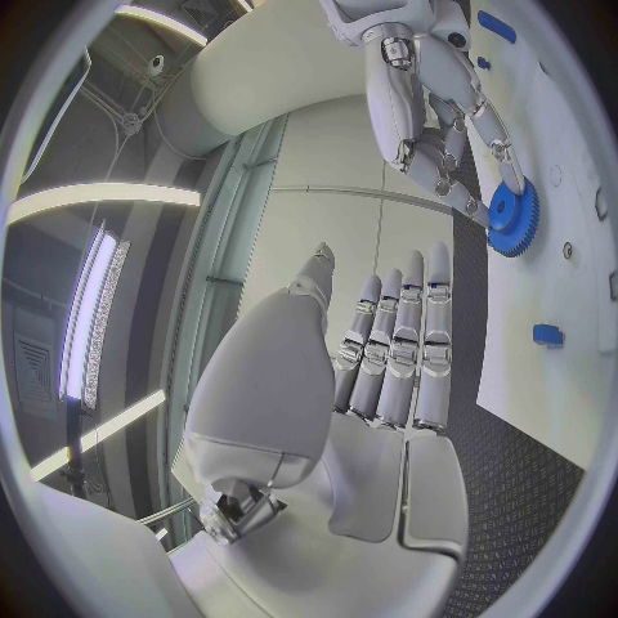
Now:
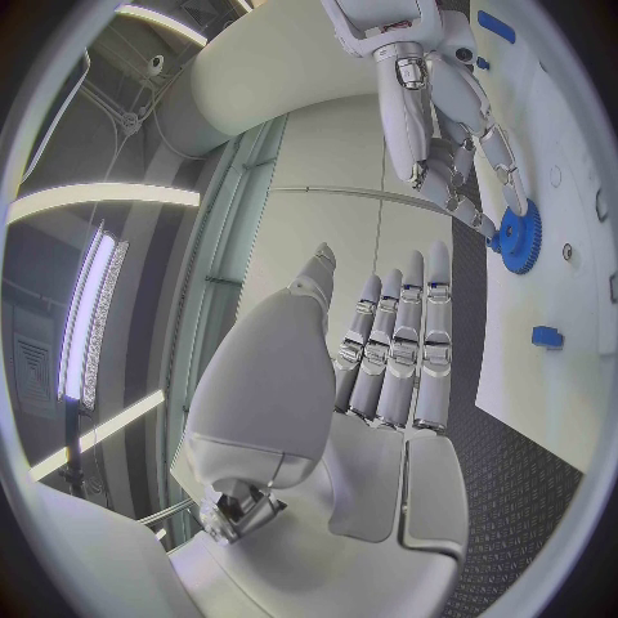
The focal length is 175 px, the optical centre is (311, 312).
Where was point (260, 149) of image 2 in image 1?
[261, 150]
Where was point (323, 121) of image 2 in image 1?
[324, 121]
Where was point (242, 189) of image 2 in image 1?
[243, 189]
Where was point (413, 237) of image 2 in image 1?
[414, 236]
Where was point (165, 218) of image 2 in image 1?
[166, 218]
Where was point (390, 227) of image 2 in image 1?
[391, 226]
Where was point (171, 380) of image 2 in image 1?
[173, 380]
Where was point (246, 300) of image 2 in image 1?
[247, 300]
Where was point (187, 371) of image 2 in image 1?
[188, 370]
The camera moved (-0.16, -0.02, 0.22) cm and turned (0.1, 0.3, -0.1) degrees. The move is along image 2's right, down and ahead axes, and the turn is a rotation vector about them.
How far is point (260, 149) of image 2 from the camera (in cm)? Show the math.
In image 1: (261, 150)
Lens distortion: too large to triangulate
Depth ≈ 171.6 cm
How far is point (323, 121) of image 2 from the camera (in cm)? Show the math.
In image 1: (324, 121)
Lens distortion: too large to triangulate
Depth ≈ 100.2 cm
